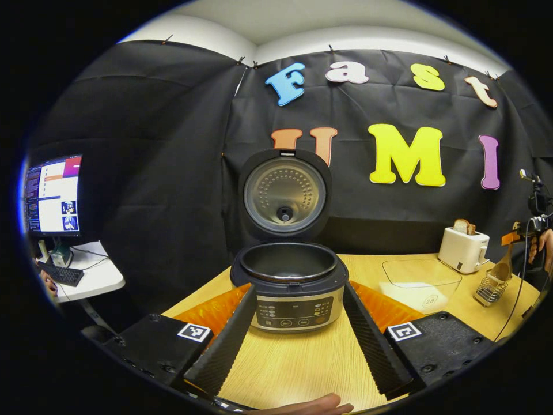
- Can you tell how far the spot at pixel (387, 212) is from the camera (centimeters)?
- Around 61.2 cm.
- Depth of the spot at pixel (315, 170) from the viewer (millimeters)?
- Around 389 mm.
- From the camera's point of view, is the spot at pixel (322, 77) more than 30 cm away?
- yep
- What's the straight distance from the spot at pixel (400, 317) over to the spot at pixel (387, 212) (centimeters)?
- That's roughly 65.7 cm.
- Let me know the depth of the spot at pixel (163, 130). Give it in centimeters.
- It's roughly 67.1 cm from the lens.
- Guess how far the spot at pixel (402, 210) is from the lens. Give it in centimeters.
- Somewhere near 58.5 cm.
